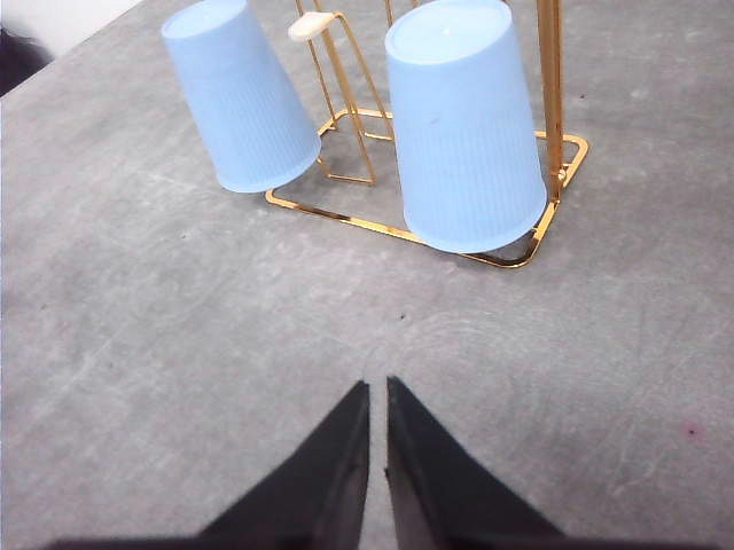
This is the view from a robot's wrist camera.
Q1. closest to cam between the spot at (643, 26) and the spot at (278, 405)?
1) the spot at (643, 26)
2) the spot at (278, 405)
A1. 2)

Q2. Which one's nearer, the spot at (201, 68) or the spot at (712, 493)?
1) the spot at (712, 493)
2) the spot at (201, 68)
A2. 1)

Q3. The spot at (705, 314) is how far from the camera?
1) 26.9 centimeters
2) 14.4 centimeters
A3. 1)

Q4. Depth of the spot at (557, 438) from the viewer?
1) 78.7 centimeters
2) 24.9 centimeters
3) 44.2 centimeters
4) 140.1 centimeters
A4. 2)

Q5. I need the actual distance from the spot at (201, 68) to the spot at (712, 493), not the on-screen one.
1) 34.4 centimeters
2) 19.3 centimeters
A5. 1)

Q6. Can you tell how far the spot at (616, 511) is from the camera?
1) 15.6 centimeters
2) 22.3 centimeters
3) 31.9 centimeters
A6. 2)

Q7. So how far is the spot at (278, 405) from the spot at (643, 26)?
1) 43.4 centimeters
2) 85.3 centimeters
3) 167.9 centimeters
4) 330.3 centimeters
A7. 1)

